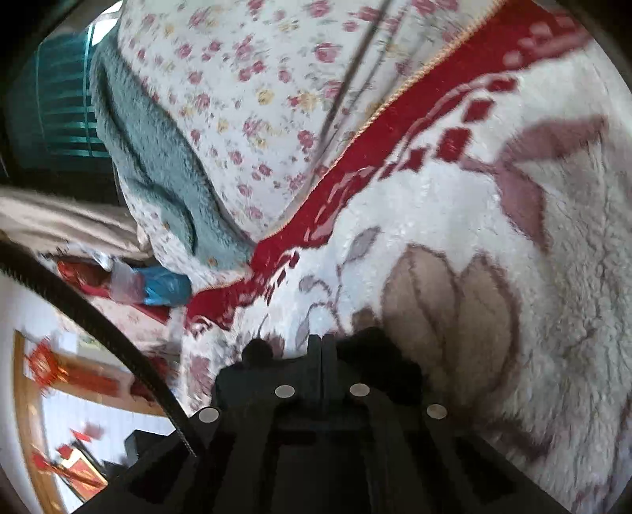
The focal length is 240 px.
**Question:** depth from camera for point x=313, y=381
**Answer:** 3.4 inches

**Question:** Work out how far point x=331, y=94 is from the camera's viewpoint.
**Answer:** 8.1 inches

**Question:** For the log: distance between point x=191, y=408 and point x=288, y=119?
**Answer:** 28.4 inches

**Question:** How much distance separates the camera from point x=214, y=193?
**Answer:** 16.0 inches

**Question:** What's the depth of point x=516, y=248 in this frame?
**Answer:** 2.4 inches

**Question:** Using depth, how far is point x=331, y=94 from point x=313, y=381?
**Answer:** 10.5 inches

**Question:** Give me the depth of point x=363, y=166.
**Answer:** 7.2 inches

